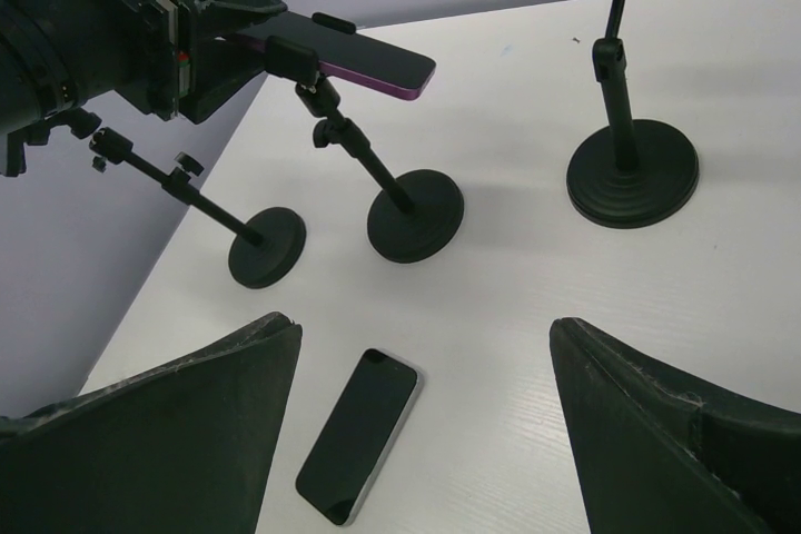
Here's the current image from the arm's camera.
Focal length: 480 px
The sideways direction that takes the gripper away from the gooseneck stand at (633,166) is left.
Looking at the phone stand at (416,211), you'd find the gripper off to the right in this shot.
